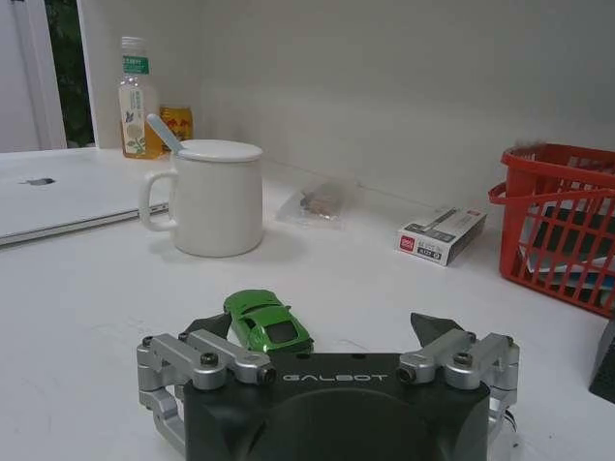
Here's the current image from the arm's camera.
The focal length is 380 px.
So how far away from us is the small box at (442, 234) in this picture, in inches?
15.8

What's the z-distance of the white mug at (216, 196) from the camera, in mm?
335

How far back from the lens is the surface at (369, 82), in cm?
58.7

